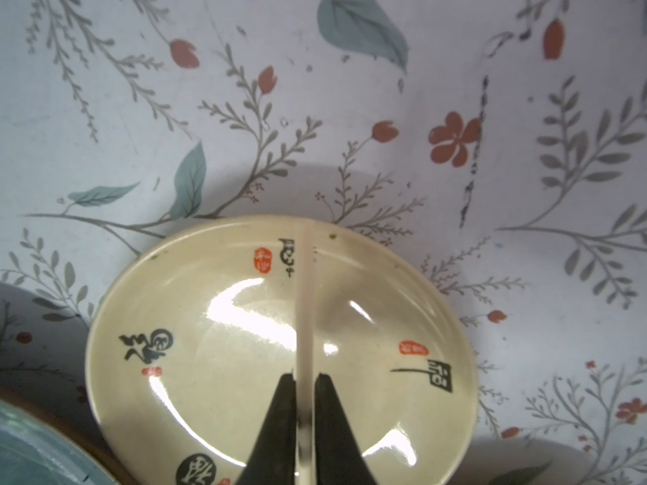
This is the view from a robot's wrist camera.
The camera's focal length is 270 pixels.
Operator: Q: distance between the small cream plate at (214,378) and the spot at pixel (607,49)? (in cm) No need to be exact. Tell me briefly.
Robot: They're about 18 centimeters apart.
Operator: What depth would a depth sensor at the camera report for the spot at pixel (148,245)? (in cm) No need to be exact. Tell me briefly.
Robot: Somewhere near 10 centimeters.
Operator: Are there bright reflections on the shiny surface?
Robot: Yes, several white glare spots
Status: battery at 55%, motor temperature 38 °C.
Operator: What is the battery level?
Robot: 55%
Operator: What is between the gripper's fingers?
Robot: A thin, pale stick
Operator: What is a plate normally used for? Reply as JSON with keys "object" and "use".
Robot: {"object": "plate", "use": "serving food"}
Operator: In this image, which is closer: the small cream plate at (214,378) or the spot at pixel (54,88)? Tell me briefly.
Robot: The spot at pixel (54,88) is in front.
